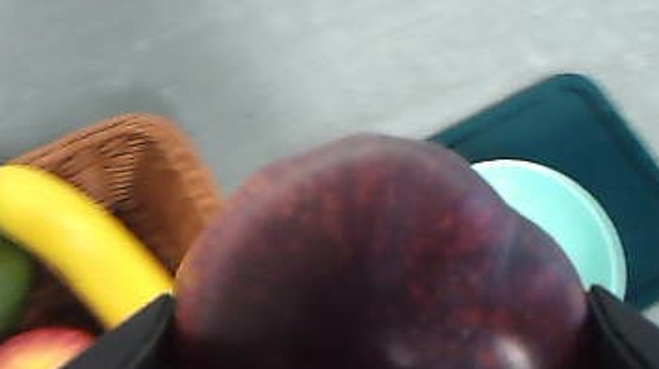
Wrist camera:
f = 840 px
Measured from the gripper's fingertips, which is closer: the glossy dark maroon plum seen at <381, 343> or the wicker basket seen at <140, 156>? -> the glossy dark maroon plum
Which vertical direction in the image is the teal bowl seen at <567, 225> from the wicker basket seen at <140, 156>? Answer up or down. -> down
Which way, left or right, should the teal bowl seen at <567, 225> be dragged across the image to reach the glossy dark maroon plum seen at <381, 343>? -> left
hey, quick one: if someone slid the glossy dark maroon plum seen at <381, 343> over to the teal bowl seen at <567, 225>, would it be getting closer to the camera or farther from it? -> farther
